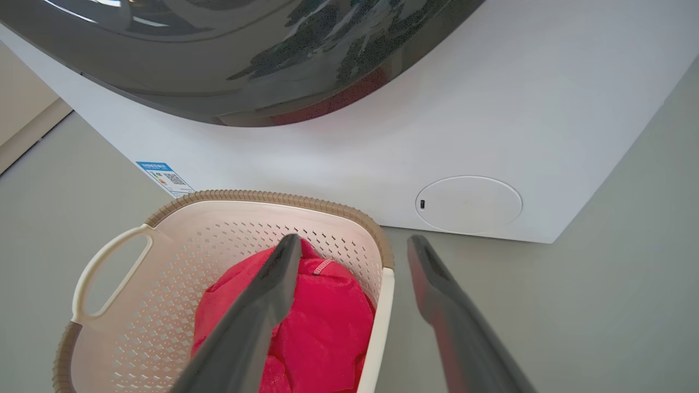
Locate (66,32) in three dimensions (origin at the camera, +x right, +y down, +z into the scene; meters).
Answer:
(-0.192, -0.112, 0.171)

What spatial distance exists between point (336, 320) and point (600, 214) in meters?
0.379

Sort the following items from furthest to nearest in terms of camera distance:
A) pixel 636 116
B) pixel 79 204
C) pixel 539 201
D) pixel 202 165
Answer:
pixel 79 204, pixel 202 165, pixel 539 201, pixel 636 116

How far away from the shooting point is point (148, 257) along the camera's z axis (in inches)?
12.10

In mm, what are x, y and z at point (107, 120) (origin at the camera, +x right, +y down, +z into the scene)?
(-283, -89, 306)

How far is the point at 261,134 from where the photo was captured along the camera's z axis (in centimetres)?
25.9

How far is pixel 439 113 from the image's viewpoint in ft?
0.620

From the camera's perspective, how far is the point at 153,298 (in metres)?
0.316

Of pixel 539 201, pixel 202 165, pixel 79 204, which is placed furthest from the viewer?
pixel 79 204

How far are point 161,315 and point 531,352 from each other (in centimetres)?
43.1

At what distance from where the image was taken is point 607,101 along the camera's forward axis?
0.492 feet

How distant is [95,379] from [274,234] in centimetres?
22.5

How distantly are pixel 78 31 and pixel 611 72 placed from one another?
32.6cm

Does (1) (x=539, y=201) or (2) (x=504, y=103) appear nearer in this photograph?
(2) (x=504, y=103)

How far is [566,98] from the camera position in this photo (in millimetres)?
156

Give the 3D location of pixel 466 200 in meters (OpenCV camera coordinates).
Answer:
(0.124, 0.005, 0.279)

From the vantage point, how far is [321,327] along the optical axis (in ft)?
0.937

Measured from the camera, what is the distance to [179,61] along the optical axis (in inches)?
6.63

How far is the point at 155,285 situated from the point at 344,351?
0.238m

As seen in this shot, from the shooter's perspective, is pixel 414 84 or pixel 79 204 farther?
pixel 79 204

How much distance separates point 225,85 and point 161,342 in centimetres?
32.3

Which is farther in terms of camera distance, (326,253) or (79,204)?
(79,204)

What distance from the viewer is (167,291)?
330 mm
